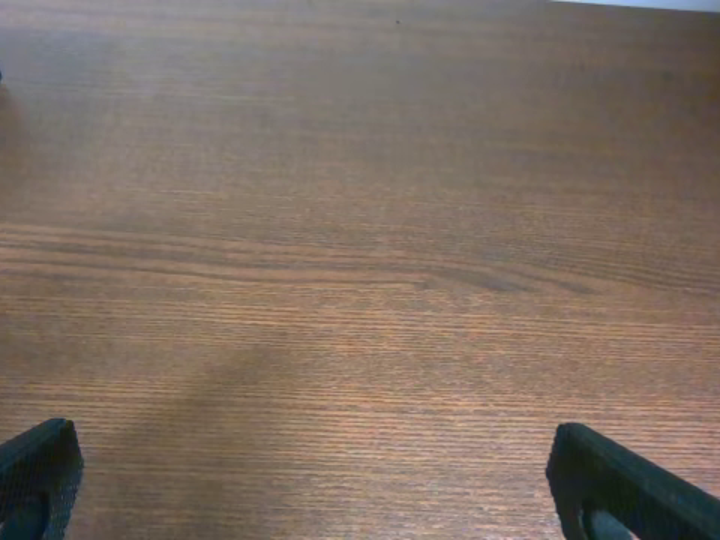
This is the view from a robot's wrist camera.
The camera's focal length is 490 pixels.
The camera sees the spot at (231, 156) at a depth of 32.7 cm.
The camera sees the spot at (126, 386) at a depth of 21.4 cm.
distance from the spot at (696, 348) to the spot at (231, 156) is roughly 30.0 cm
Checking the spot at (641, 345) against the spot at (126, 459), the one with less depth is the spot at (126, 459).
